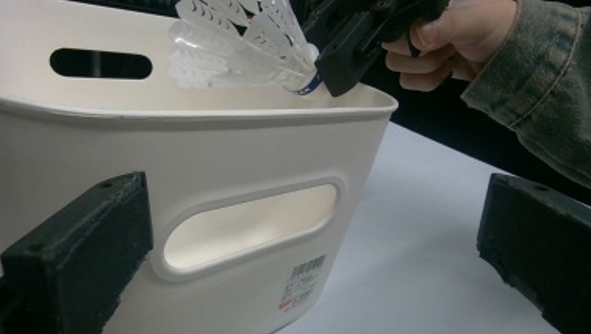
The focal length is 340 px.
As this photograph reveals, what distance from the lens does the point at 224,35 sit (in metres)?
0.16

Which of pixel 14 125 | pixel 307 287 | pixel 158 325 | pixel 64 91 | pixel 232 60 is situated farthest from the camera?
pixel 64 91

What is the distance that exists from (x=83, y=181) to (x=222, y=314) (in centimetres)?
10.3

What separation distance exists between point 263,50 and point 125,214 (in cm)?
11.3

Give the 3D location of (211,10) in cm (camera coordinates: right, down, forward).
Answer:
(-4.0, -7.6, 16.0)

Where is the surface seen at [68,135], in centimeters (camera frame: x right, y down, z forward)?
(-6.0, -0.8, 8.7)

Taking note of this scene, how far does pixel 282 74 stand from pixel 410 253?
0.23 metres

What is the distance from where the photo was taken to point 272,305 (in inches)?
7.60

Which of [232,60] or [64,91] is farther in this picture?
[64,91]

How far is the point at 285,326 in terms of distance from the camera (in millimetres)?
219

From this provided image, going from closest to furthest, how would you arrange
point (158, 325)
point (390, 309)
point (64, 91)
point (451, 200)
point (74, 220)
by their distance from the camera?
point (74, 220), point (158, 325), point (390, 309), point (64, 91), point (451, 200)

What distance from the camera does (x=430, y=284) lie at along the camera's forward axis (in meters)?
0.29

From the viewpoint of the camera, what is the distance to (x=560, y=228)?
0.212 feet

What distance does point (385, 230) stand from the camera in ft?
1.16

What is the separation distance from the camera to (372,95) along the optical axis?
202 mm

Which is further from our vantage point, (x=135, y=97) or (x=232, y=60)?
(x=135, y=97)

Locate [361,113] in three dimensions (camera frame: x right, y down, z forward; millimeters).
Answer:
(30, -24, 153)

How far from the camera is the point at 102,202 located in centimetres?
6.7

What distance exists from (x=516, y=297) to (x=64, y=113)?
1.171 ft

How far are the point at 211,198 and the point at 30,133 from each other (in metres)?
0.06

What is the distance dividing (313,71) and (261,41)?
0.094ft

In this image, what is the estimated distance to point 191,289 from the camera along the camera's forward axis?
142 mm

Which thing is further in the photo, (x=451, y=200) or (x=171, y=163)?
(x=451, y=200)
